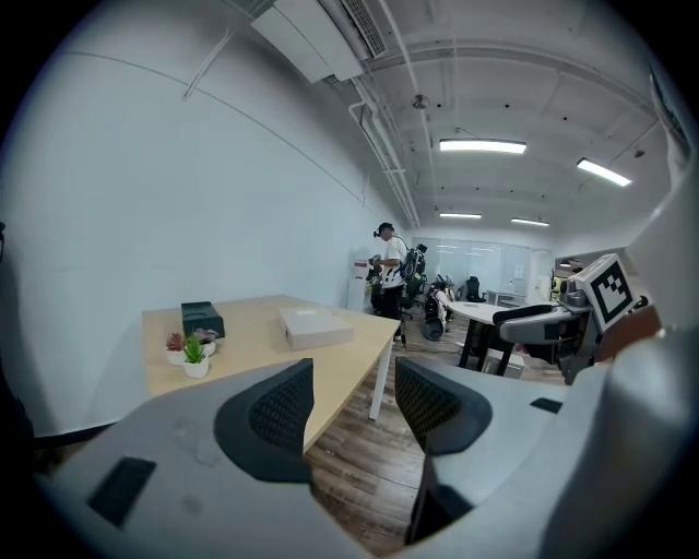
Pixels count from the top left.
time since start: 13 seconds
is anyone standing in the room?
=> yes, there's a person standing near the wall.
From the camera's point of view, which is nearer: point (253,383) or point (393,180)? Reply in plain English.
=> Point (253,383), it seems.
Estimate the distance from the camera to point (262,162). Reply in plain English.
=> I'd estimate 98.2 cm.
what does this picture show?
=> it's a wide fisheye view from a gripper in a white-walled room, with a light wooden table holding a few items.
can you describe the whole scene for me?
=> a gripper with two black textured fingers is in the foreground, next to a light wood table with small potted plants, a dark green box and a flat pale box. further back, someone in a white top and dark headgear stands by the wall, with chairs and another table nearby. the room has a wood-look floor, white walls and bright ceiling lights.
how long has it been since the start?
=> 13 seconds
I want to know how far the box near (316,326) is from the camera. Reply in plain English.
=> It's 55.1 cm away.
